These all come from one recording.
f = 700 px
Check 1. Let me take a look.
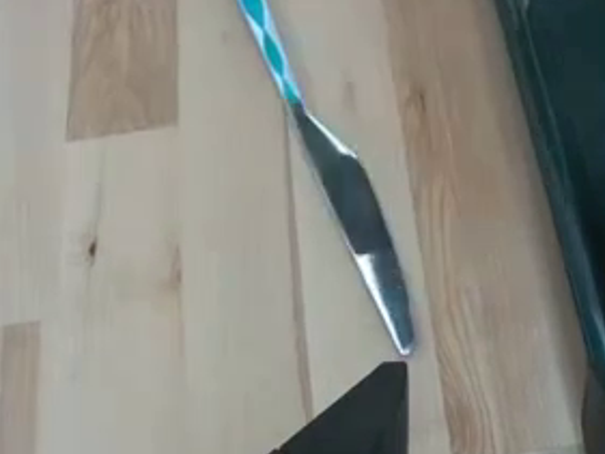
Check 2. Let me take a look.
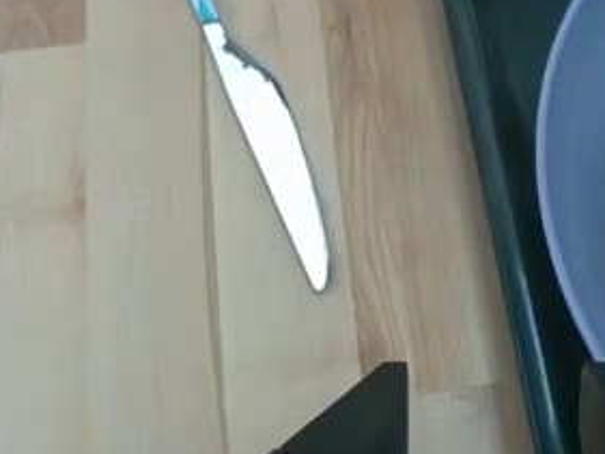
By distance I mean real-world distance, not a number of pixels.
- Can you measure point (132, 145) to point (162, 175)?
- About 17 millimeters
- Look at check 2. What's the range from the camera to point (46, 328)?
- About 246 millimeters
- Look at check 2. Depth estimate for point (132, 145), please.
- About 266 millimeters
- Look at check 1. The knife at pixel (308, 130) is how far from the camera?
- About 283 millimeters
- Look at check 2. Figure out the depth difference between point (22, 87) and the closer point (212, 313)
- About 42 millimeters
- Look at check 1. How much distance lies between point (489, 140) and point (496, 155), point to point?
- About 7 millimeters
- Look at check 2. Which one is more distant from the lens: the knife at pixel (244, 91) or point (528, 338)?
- The knife at pixel (244, 91)
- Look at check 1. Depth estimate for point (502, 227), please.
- About 250 millimeters
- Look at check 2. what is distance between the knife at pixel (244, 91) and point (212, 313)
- About 83 millimeters
